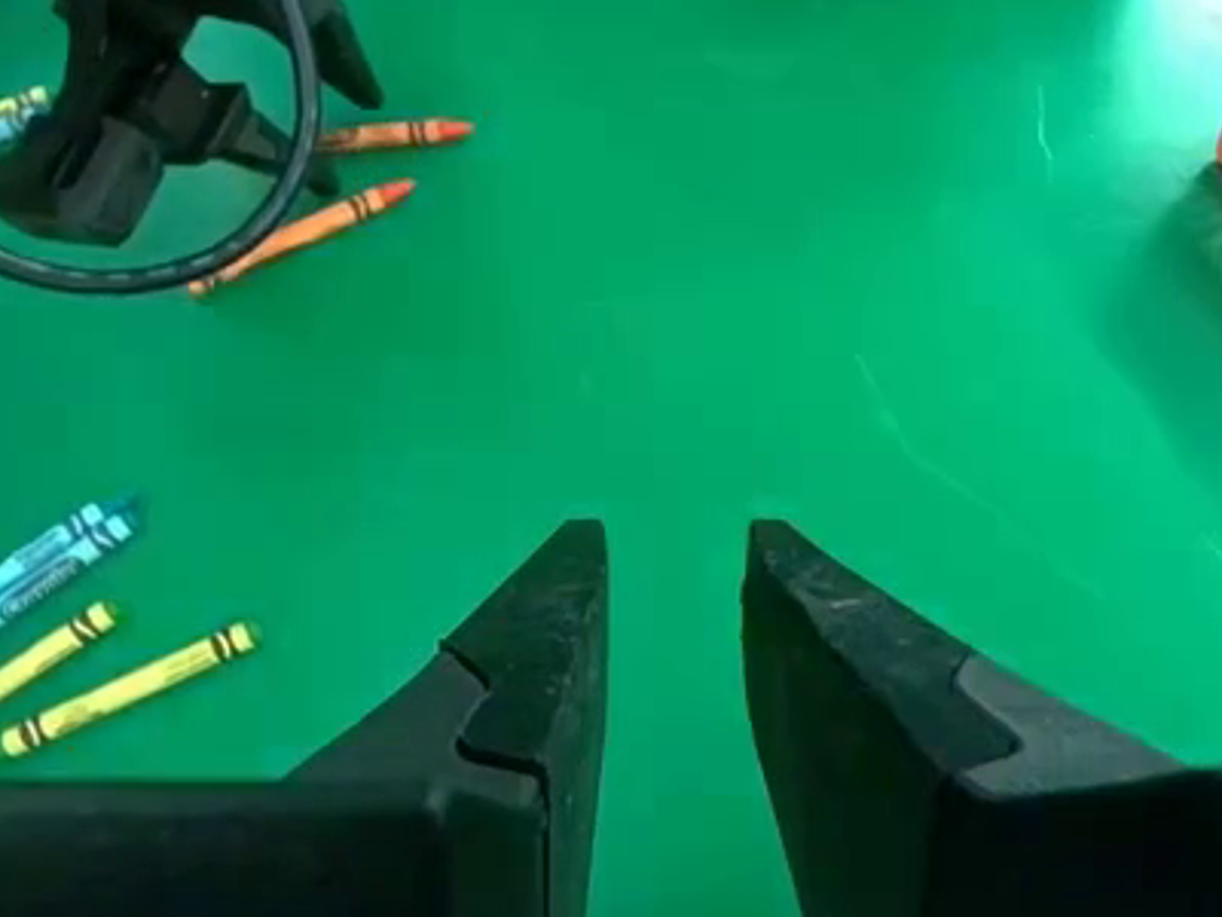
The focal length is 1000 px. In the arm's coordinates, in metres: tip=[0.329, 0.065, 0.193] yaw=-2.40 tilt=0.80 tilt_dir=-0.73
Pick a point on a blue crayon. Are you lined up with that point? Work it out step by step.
Blue crayon: pixel (4, 609)
Spot straight below the gripper: (703, 762)
Error right in the picture ~ -0.218 m
Error up in the picture ~ 0.044 m
Picture right, in the arm's axes = (cos(yaw), sin(yaw)) = (cos(-2.40), sin(-2.40)) = (-0.737, -0.675)
Picture up, in the arm's axes = (-sin(yaw), cos(yaw)) = (0.675, -0.737)
Move = error right * picture right + error up * picture up = -0.218 * (-0.737, -0.675) + 0.044 * (0.675, -0.737) = (0.190, 0.115) m
Target = tip + move = (0.329, 0.065) + (0.190, 0.115) = (0.519, 0.180) m
Length of the move = sqrt(0.190**2 + 0.115**2) = 0.222 m
Lined up (within 0.02 m)? 0.222 >= 0.02, so no
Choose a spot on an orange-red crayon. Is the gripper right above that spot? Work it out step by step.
Orange-red crayon: pixel (371, 203)
Spot straight below the gripper: (703, 762)
Error right in the picture ~ -0.116 m
Error up in the picture ~ 0.197 m
Picture right, in the arm's axes = (cos(yaw), sin(yaw)) = (cos(-2.40), sin(-2.40)) = (-0.737, -0.675)
Picture up, in the arm's axes = (-sin(yaw), cos(yaw)) = (0.675, -0.737)
Move = error right * picture right + error up * picture up = -0.116 * (-0.737, -0.675) + 0.197 * (0.675, -0.737) = (0.218, -0.067) m
Target = tip + move = (0.329, 0.065) + (0.218, -0.067) = (0.547, -0.002) m
Length of the move = sqrt(0.218**2 + (-0.067)**2) = 0.228 m
Lined up (within 0.02 m)? 0.228 >= 0.02, so no
